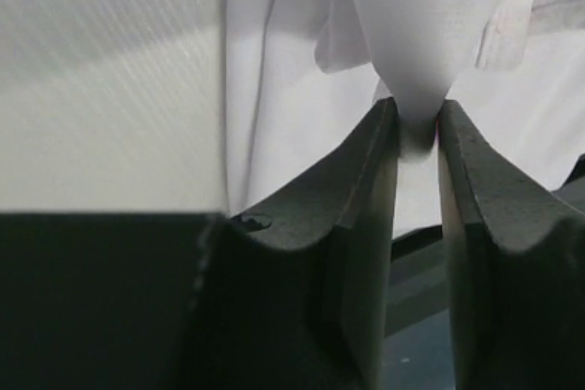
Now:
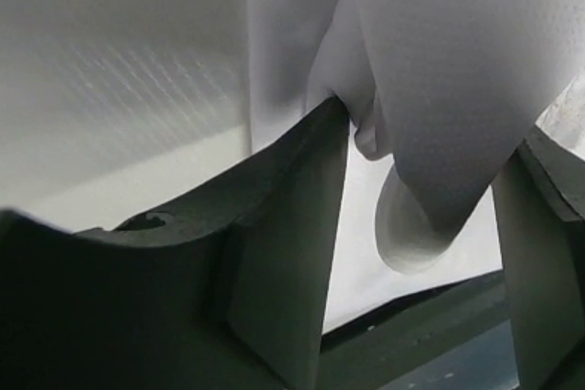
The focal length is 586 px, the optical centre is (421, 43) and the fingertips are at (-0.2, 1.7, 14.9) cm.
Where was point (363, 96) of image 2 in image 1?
[319, 20]
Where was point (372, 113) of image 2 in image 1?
[320, 32]
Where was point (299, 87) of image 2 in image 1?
[266, 12]
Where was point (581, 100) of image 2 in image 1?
[515, 21]
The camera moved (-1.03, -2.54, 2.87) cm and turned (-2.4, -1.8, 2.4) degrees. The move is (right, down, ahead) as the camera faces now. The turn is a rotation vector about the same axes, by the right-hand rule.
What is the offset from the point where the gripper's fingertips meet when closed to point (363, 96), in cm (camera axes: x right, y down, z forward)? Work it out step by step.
In image 1: (319, 20)
Lens distortion: small
Without the rotation = (319, 20) rotated by (2.4, 1.8, -2.4) degrees = (336, -1)
Disparity in y = -1 − 96 = -97 px
Pixels from centre = -1 − 43 = -44 px
Depth = (focal length × move down − pixels from centre × move ahead) ÷ disparity = (586 × (-2.54) − (-44) × 2.87) ÷ (-97) = (-1488.44 − (-126.28)) ÷ (-97) = -1362.16 ÷ (-97) = 14.0 cm
Right of the camera = (x − centre x) × depth ÷ focal length = (363 − 421) × 14.0 ÷ 586 = -1.4 cm
Down from the camera = (y − centre y) × depth ÷ focal length = (96 − 43) × 14.0 ÷ 586 = 1.3 cm
Offset = (right, down, depth) − fingertips = (-1.4, 1.3, 14.0) − (-0.2, 1.7, 14.9) = (-1.2, -0.4, -0.9) cm
Between the fingers? maybe
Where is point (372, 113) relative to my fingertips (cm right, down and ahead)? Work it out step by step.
In image 1: (320, 32)
Lens distortion: small
Without the rotation = (320, 32) rotated by (2.4, 1.8, -2.4) degrees = (338, 11)
Disparity in y = 11 − 113 = -102 px
Pixels from centre = 11 − 43 = -32 px
Depth = (focal length × move down − pixels from centre × move ahead) ÷ disparity = (586 × (-2.54) − (-32) × 2.87) ÷ (-102) = (-1488.44 − (-91.84)) ÷ (-102) = -1396.6 ÷ (-102) = 13.7 cm
Right of the camera = (x − centre x) × depth ÷ focal length = (372 − 421) × 13.7 ÷ 586 = -1.1 cm
Down from the camera = (y − centre y) × depth ÷ focal length = (113 − 43) × 13.7 ÷ 586 = 1.6 cm
Offset = (right, down, depth) − fingertips = (-1.1, 1.6, 13.7) − (-0.2, 1.7, 14.9) = (-0.9, -0.1, -1.2) cm
Between the fingers? maybe
